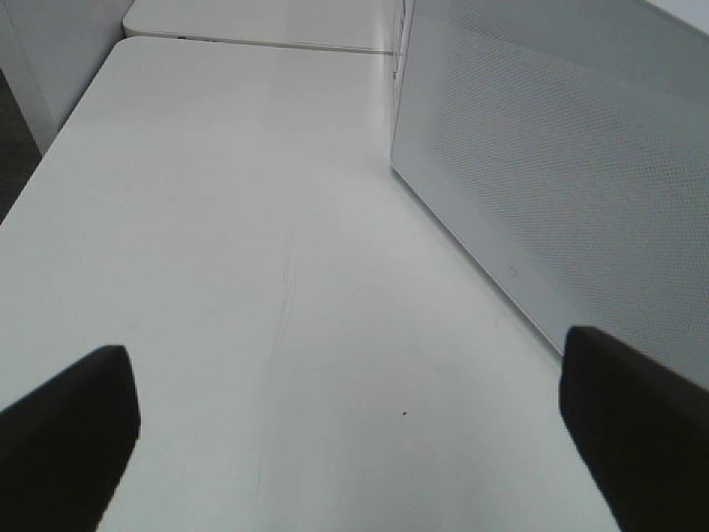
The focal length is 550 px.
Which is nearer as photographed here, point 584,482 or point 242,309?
point 584,482

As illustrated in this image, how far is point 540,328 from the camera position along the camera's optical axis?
1.341 feet

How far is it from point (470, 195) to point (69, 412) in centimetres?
37.7

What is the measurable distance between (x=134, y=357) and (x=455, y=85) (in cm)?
30.2

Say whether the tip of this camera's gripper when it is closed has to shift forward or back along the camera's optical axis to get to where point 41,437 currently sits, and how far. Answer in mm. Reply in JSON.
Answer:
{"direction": "back", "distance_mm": 34}

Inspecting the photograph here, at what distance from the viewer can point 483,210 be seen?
0.427m

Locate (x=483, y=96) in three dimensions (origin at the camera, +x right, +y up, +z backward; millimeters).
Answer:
(93, 102, -387)

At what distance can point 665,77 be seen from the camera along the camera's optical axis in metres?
0.267

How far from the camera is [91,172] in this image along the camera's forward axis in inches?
20.09

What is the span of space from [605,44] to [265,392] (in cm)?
28.9

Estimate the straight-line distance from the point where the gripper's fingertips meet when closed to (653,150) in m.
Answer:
0.239

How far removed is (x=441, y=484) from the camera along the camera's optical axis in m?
0.329

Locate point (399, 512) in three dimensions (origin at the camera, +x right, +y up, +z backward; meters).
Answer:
(0.027, -0.155, -0.317)

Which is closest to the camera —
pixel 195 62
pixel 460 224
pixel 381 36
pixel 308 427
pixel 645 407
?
pixel 645 407

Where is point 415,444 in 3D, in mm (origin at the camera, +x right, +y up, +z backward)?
(40, -127, -344)

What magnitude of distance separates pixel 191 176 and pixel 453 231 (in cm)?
24.7

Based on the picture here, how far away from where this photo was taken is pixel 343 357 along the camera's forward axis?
0.385m

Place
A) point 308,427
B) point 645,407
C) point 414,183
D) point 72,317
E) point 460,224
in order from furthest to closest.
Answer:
point 414,183
point 460,224
point 72,317
point 308,427
point 645,407

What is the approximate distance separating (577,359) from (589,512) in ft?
0.865

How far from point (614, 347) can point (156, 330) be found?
13.65 inches

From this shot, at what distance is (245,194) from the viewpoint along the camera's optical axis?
498 millimetres

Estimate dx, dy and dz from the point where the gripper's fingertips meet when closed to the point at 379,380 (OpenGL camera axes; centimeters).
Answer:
(1.9, -6.3, -25.3)

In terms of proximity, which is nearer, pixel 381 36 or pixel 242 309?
pixel 242 309

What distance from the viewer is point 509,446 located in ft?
1.139

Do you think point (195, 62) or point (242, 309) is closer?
point (242, 309)

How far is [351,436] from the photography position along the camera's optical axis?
346 millimetres

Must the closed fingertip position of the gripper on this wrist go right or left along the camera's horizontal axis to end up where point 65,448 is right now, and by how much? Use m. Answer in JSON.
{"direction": "left", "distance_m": 0.048}
